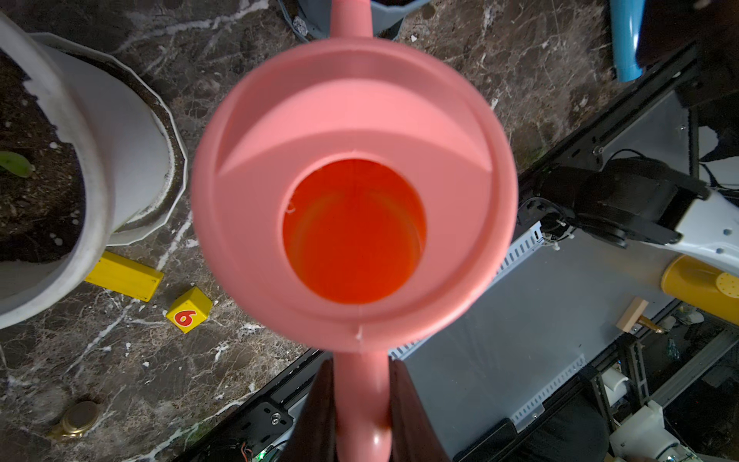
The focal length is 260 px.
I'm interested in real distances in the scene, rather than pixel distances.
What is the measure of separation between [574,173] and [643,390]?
683mm

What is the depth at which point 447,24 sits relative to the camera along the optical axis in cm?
29.1

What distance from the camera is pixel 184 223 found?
277 millimetres

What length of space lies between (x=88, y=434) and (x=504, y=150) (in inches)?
20.45

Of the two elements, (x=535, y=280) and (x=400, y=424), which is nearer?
(x=400, y=424)

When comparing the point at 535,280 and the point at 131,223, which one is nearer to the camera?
the point at 131,223

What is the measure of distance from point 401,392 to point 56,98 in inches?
7.29

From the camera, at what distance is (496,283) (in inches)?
16.94

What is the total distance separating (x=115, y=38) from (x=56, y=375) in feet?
1.115

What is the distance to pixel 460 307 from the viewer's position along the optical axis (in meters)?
0.062

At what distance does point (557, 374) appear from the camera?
563 millimetres

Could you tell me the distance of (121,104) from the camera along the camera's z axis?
19.1 cm

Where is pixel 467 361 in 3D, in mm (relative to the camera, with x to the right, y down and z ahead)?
(188, 233, 467)

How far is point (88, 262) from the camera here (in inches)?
5.55

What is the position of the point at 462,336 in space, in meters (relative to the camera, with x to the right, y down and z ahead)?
(0.170, 0.180, 0.444)

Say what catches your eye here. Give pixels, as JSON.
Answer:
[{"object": "succulent", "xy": [14, 164]}]

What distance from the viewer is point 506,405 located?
0.542 meters
